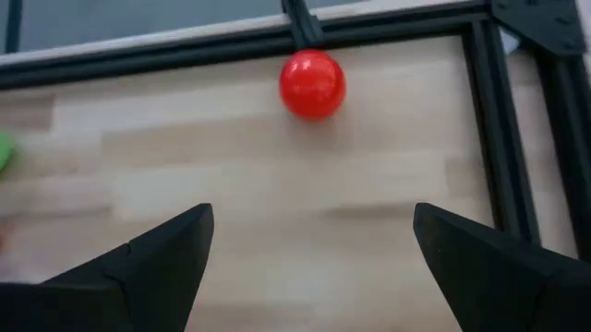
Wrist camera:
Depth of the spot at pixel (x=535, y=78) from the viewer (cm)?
24.4 centimeters
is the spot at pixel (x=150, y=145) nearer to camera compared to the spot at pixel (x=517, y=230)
no
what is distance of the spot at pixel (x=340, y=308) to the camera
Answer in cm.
23.9 centimeters
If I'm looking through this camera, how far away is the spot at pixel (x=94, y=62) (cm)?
28.8 centimeters
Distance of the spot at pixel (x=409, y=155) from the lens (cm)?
25.0 centimeters
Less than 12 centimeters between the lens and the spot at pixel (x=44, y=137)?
no
